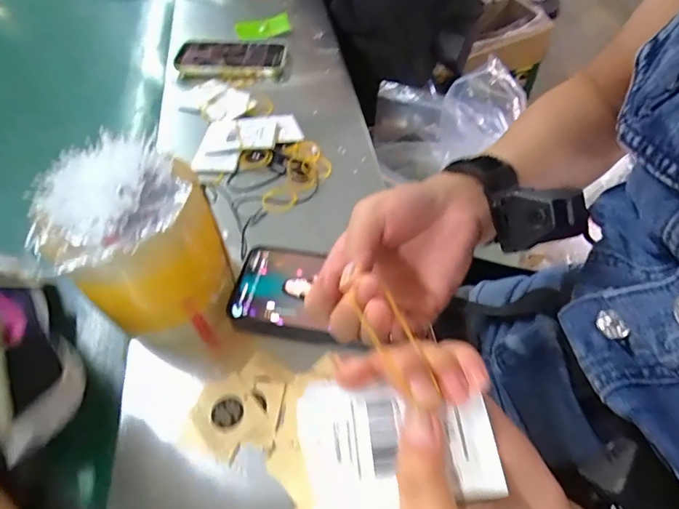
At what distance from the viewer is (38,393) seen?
29.3cm

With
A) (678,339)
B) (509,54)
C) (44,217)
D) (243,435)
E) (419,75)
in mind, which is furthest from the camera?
(509,54)

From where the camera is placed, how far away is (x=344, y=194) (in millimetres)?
450

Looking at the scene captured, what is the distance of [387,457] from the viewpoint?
17.9cm

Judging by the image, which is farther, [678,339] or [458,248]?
[458,248]

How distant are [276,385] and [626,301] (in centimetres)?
22.7

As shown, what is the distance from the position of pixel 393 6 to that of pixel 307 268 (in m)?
0.596

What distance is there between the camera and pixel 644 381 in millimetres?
232

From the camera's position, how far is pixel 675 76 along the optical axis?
19.7 centimetres

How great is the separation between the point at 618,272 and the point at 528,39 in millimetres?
1273

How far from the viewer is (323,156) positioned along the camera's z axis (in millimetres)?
480

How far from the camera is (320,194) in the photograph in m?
0.443

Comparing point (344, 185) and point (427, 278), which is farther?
point (344, 185)

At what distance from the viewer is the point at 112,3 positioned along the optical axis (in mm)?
971

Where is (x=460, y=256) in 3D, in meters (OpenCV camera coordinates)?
(0.072, 0.001, 0.260)

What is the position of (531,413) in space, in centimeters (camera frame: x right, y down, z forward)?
(14.1, 11.6, 31.9)

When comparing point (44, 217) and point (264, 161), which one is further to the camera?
point (264, 161)

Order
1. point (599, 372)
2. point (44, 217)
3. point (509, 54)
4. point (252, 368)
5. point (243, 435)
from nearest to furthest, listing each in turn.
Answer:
point (599, 372) → point (44, 217) → point (243, 435) → point (252, 368) → point (509, 54)

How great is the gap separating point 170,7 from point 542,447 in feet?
4.043

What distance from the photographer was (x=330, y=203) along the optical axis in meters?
0.446

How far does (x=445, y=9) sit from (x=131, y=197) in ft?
2.307

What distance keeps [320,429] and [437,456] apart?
0.049m

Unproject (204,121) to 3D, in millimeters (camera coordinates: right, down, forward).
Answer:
(-171, -168, 551)
